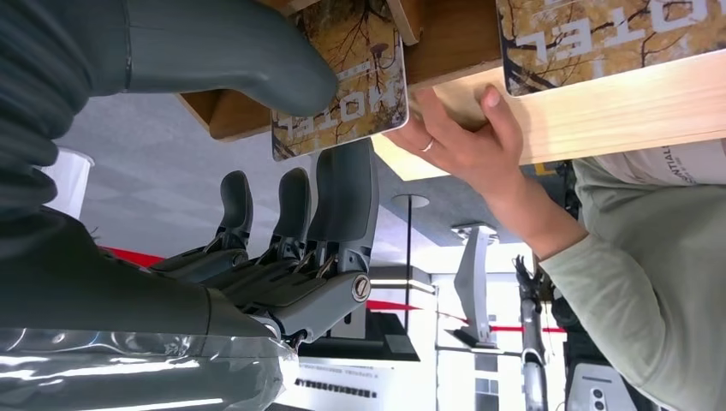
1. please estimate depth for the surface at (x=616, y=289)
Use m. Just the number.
0.489
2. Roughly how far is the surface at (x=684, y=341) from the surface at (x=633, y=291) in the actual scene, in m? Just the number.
0.113
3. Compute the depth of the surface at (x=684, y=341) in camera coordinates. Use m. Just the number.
0.511
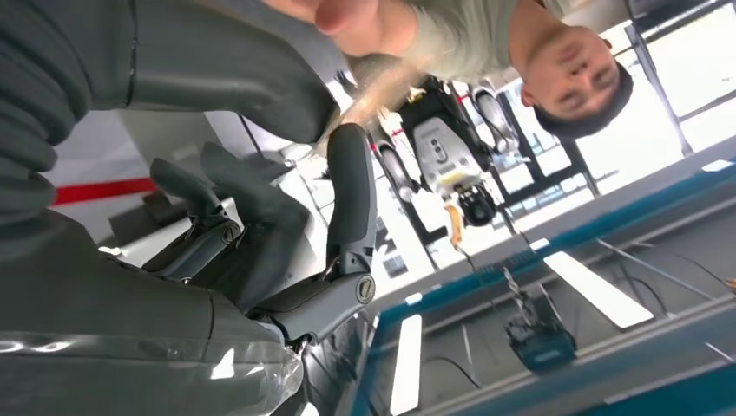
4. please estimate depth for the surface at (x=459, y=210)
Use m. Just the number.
1.866
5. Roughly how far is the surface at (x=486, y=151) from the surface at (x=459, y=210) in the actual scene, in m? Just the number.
0.313
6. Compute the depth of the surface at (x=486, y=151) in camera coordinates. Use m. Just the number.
1.783
